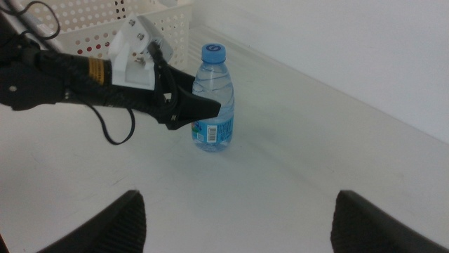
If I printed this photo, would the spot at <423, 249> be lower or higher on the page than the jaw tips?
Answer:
In the photo, the spot at <423, 249> appears lower than the jaw tips.
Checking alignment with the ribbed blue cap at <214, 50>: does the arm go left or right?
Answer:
Looks like left.
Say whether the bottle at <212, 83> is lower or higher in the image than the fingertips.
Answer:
In the image, the bottle at <212, 83> appears higher than the fingertips.
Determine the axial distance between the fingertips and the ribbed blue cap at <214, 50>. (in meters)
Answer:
The ribbed blue cap at <214, 50>: 0.32 meters.
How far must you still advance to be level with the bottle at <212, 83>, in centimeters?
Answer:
Something like 32 centimeters.
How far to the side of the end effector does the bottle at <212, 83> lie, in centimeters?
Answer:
Something like 2 centimeters left.
